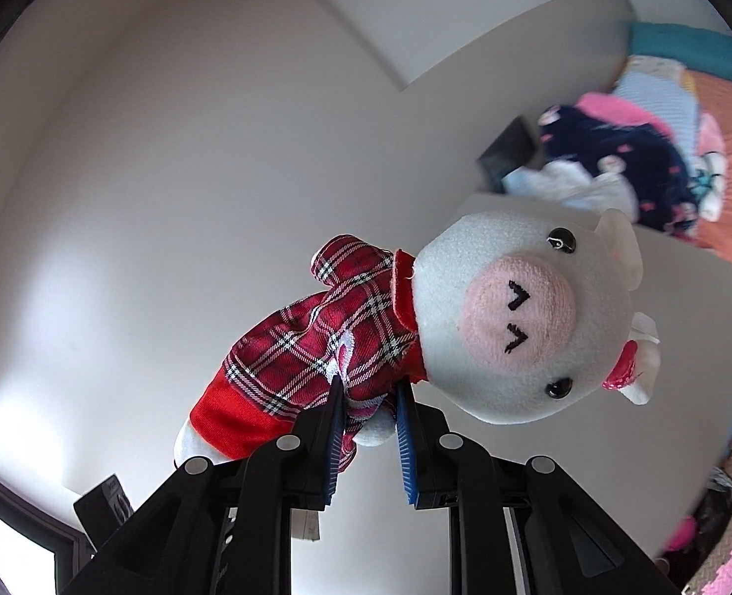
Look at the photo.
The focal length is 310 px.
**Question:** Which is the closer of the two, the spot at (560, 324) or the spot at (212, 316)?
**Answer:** spot at (560, 324)

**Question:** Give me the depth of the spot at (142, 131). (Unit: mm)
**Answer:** 282

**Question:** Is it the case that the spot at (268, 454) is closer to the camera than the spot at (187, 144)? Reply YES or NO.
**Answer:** YES.

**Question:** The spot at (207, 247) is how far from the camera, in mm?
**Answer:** 370

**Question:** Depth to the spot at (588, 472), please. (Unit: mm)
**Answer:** 174

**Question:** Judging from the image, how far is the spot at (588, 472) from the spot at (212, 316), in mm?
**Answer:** 484

